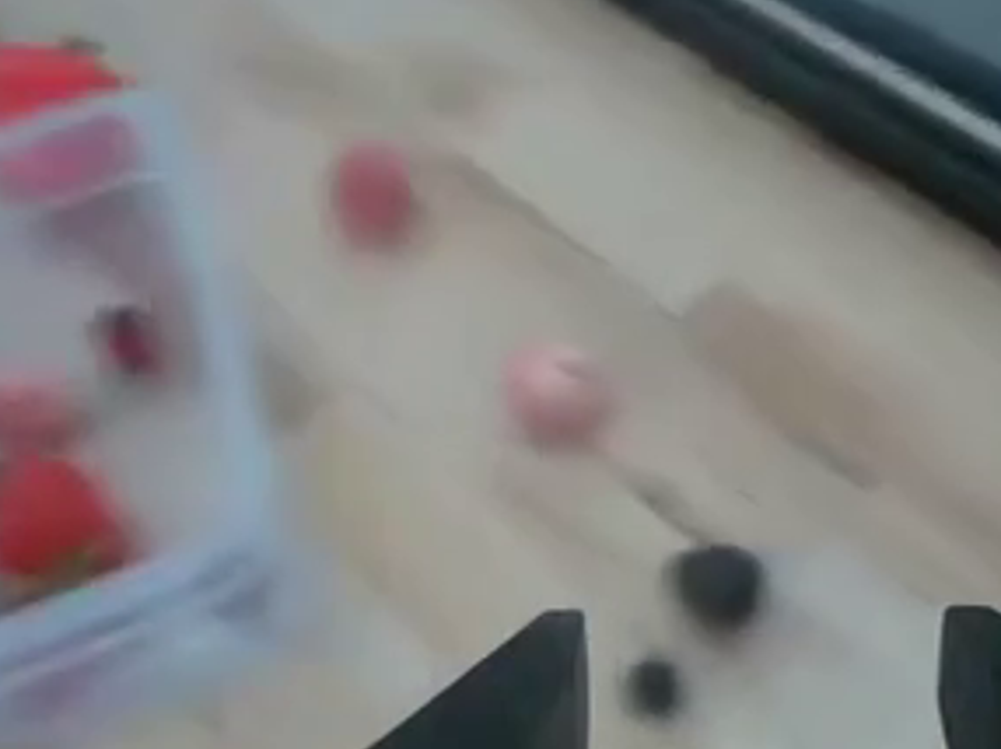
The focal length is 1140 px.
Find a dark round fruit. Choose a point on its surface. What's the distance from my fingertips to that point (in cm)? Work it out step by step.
Where the fingertips would meet: at (768, 647), depth ≈ 10.9 cm
Dark round fruit: at (712, 572), depth ≈ 31.4 cm
Ahead = object depth − fingertip depth = 31.4 − 10.9 = 20.5 cm
Right of the fingertips ≈ 0.4 cm
Down from the fingertips ≈ 1.4 cm
Total distance = √(ahead² + right² + down²) = √(20.5² + 0.4² + 1.4²) = 20.6 cm
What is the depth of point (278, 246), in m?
0.416
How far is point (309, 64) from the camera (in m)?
0.469
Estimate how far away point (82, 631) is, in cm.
25.4
